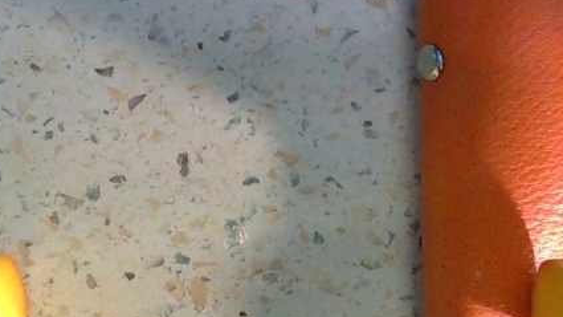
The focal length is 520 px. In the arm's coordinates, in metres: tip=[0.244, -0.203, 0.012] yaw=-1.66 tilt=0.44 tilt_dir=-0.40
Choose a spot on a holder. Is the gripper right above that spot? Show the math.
Holder: at (558, 165)
Spot straight below the gripper: (269, 276)
Offset right in the picture: about 0.048 m
Offset up in the picture: about 0.023 m
Picture right, in the arm's axes = (cos(yaw), sin(yaw)) = (cos(-1.66), sin(-1.66)) = (-0.089, -0.996)
Picture up, in the arm's axes = (-sin(yaw), cos(yaw)) = (0.996, -0.089)
Move = offset right * picture right + offset up * picture up = 0.048 * (-0.089, -0.996) + 0.023 * (0.996, -0.089) = (0.019, -0.050) m
Goal = tip + move = (0.244, -0.203) + (0.019, -0.050) = (0.263, -0.253) m
Length of the move = sqrt(0.019^2 + (-0.050)^2) = 0.053 m
Lined up (within 0.02 m)? 0.053 >= 0.02, so no
